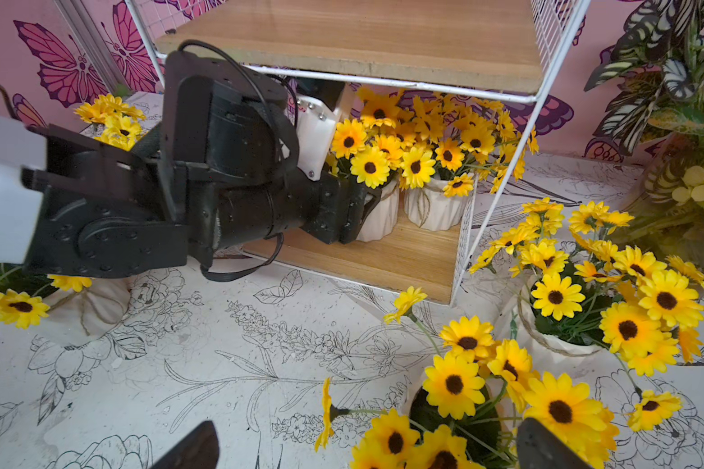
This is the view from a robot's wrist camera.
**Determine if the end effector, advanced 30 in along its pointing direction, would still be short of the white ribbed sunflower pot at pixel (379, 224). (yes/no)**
no

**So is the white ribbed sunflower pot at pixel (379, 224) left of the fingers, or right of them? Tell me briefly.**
Right, no doubt.

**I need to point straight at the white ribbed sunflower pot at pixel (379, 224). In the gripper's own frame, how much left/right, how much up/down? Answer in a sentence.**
The gripper should go 0.5 in to the right and 2.0 in down.

